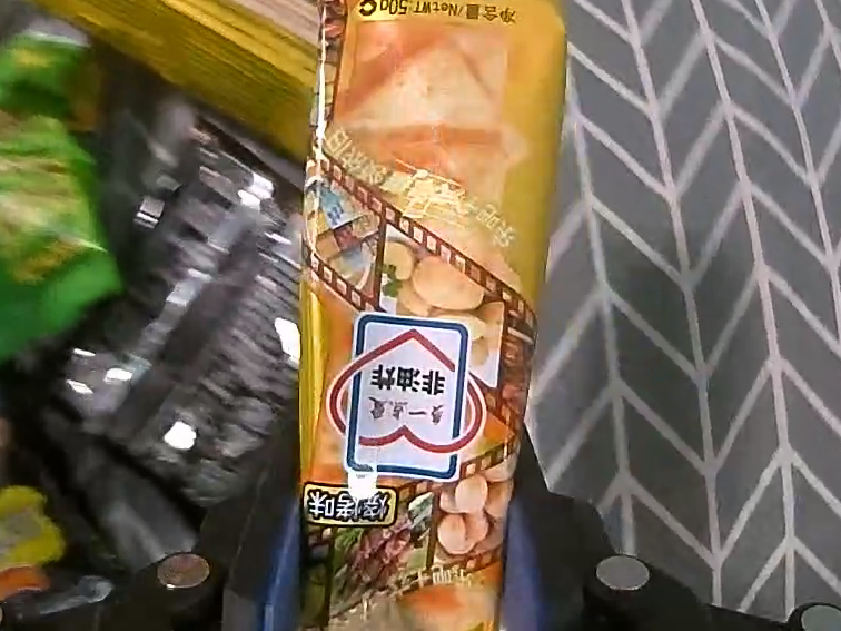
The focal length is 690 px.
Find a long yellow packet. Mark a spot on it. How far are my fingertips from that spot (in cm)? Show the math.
Where the fingertips would meet: at (409, 462), depth ≈ 12.9 cm
Long yellow packet: at (441, 72), depth ≈ 10.6 cm
Ahead = object depth - fingertip depth = 10.6 - 12.9 = -2.3 cm
Right of the fingertips ≈ 0.5 cm
Down from the fingertips ≈ -6.8 cm
Straight-line distance = √(ahead² + right² + down²) = √((-2.3)² + 0.5² + (-6.8)²) = 7.2 cm
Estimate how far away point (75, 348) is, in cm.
25.2
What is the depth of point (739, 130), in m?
0.257
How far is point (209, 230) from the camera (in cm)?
25.6
